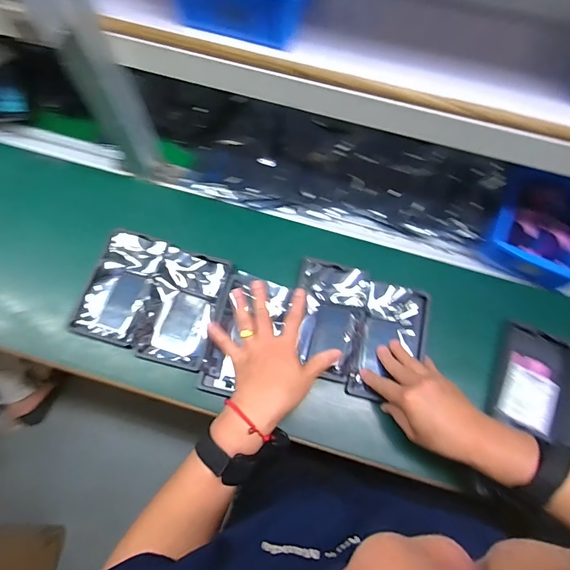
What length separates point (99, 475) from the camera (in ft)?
3.897

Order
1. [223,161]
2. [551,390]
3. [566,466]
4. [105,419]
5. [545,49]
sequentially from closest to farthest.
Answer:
[566,466]
[545,49]
[551,390]
[223,161]
[105,419]

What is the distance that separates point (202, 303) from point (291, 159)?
0.265 meters

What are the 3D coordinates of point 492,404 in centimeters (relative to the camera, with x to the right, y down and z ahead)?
(27.6, 15.9, 50.3)

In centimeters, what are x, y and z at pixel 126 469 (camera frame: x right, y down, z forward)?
(-49.7, 57.9, 118.6)

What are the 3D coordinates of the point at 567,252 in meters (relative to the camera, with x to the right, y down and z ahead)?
(0.411, -0.048, 0.550)

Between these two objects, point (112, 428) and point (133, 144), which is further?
point (112, 428)

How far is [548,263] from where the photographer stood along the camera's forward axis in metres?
0.488

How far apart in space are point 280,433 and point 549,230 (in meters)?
0.475

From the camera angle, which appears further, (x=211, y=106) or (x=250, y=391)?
(x=211, y=106)

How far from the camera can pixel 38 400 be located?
3.549 ft

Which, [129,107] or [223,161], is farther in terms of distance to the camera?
[223,161]

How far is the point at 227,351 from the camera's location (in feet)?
1.484

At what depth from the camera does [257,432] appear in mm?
385

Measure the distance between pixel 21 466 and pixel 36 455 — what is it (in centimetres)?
5.1

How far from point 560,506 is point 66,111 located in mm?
815

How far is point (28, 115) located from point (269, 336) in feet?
1.773

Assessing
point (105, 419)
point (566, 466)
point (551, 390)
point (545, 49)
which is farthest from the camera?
point (105, 419)

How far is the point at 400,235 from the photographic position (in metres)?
0.575

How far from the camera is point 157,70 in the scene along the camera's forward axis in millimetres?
447

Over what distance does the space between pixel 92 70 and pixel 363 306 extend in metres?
0.427

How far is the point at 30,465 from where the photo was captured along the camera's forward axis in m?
1.145

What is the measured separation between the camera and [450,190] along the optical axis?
552 mm
